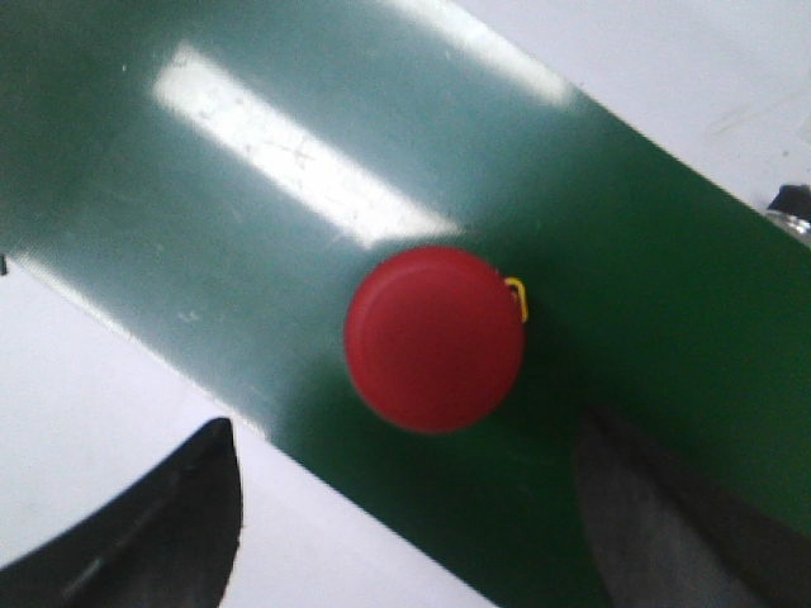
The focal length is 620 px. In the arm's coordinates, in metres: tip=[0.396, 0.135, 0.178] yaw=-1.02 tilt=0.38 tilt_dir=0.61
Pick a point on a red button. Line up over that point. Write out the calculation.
Red button: pixel (435, 329)
Going straight down, the gripper lands at: (419, 430)
Error right in the image ≈ 0.004 m
Error up in the image ≈ 0.023 m
Image right, in the arm's axes = (cos(yaw), sin(yaw)) = (cos(-1.02), sin(-1.02)) = (0.523, -0.852)
Image up, in the arm's axes = (-sin(yaw), cos(yaw)) = (0.852, 0.523)
Move = error right * image right + error up * image up = 0.004 * (0.523, -0.852) + 0.023 * (0.852, 0.523) = (0.022, 0.009) m
New position = tip + move = (0.396, 0.135) + (0.022, 0.009) = (0.418, 0.144) m
Length of the move = sqrt(0.022^2 + 0.009^2) = 0.024 m
Already lined up (within 0.02 m)? 0.024 >= 0.02, so no
